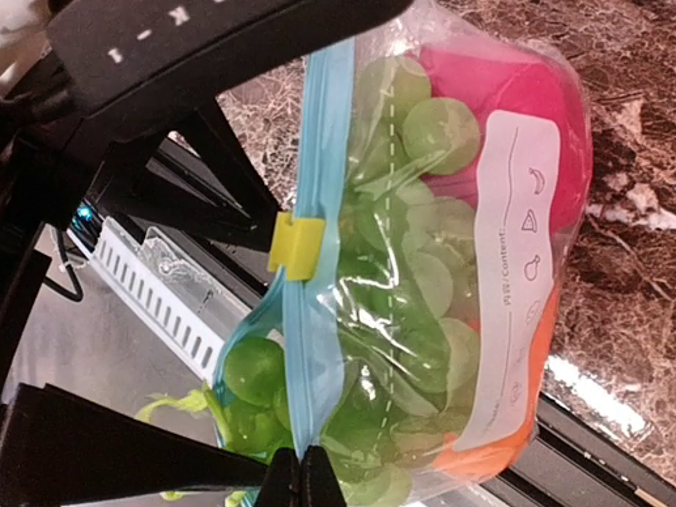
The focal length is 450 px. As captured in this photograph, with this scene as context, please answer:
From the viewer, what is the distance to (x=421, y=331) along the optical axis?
100mm

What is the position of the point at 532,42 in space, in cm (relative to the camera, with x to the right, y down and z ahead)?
(8.9, -9.3, 17.3)

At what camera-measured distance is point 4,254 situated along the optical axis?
0.279 ft

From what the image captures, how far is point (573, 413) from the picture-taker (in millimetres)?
180

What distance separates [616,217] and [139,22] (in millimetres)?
189

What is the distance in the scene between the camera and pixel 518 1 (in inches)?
6.83

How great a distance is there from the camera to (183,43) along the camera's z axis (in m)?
0.043

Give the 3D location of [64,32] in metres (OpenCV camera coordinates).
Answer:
(-0.031, -0.025, 0.040)

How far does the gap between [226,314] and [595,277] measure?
20.2 cm

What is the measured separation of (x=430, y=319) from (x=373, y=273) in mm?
17

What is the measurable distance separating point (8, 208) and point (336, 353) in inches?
3.21

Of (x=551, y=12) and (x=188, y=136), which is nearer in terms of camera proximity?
(x=188, y=136)

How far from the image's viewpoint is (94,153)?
0.084 metres

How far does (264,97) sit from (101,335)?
241 millimetres

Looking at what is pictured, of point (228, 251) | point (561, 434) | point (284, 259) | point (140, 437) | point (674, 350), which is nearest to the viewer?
point (140, 437)

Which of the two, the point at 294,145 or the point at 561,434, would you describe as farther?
the point at 294,145

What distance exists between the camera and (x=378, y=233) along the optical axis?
0.327ft

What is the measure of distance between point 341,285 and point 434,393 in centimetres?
3.5

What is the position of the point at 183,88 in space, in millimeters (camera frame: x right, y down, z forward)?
(-18, -19, 48)

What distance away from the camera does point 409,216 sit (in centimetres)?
10.1

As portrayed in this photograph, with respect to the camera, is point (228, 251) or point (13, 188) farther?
point (228, 251)

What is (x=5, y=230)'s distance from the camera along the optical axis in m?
0.085

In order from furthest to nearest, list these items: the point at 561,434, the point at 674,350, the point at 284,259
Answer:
1. the point at 561,434
2. the point at 674,350
3. the point at 284,259
